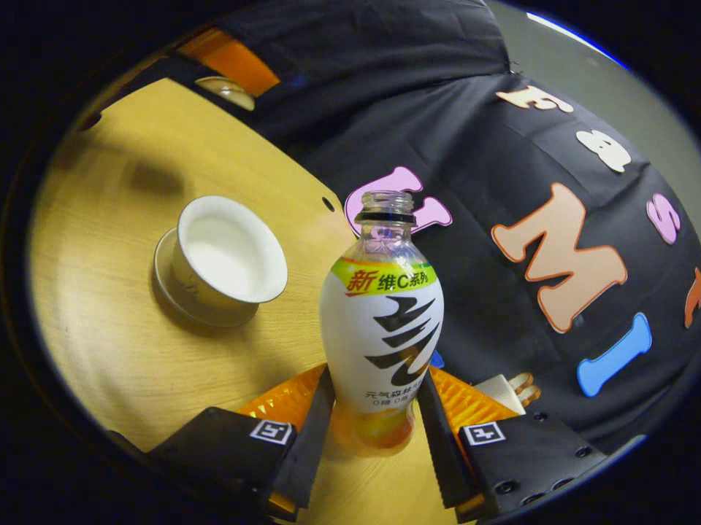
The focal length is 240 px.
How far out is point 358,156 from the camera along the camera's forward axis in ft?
2.40

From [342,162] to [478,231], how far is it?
52.6 cm

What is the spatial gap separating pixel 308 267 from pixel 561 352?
564 mm

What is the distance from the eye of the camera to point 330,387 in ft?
0.35

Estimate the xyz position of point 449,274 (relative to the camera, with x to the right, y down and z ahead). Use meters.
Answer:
(0.239, 0.033, 0.530)

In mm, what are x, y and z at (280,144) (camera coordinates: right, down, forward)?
(-304, -544, 810)

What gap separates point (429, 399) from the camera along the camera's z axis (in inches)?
3.52

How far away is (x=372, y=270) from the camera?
3.17 inches

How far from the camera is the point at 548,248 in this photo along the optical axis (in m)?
0.40

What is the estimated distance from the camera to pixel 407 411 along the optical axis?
0.09 m

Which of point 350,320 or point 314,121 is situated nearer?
point 350,320

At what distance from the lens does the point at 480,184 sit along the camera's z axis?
0.54m

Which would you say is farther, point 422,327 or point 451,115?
point 451,115

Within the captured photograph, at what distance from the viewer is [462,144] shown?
0.59 m

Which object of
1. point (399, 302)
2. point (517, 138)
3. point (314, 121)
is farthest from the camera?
point (314, 121)

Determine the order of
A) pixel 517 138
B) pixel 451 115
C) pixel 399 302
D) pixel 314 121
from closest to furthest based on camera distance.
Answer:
pixel 399 302 → pixel 517 138 → pixel 451 115 → pixel 314 121

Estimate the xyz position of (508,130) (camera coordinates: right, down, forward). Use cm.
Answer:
(49.7, -50.7, 51.8)

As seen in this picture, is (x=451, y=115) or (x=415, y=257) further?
(x=451, y=115)

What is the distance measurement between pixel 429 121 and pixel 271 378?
0.87 m

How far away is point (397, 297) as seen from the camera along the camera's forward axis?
0.249 feet

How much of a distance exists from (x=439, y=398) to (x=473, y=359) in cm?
45.4

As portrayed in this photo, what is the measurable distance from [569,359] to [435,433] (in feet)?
1.74

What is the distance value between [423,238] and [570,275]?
40.2 cm
